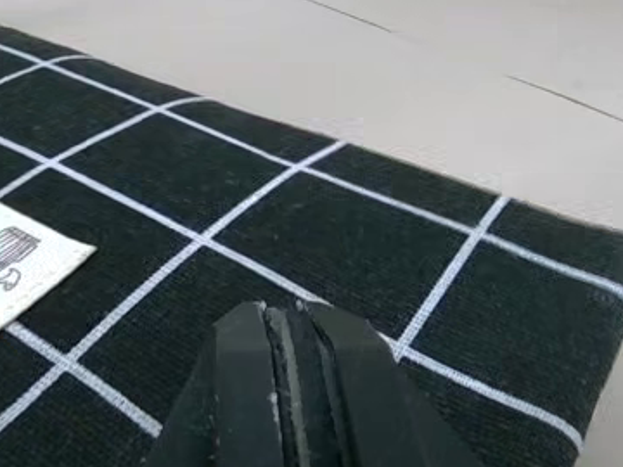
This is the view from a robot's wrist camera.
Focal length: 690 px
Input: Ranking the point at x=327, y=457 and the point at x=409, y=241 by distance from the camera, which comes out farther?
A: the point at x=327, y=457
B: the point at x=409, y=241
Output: B
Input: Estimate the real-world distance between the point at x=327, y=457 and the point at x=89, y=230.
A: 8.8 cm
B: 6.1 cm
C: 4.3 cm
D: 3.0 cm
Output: A
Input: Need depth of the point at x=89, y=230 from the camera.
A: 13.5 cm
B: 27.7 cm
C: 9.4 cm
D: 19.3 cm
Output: A
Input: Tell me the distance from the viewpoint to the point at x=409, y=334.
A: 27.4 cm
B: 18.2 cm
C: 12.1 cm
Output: C
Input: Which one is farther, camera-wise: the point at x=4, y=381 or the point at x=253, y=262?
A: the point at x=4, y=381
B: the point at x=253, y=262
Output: B
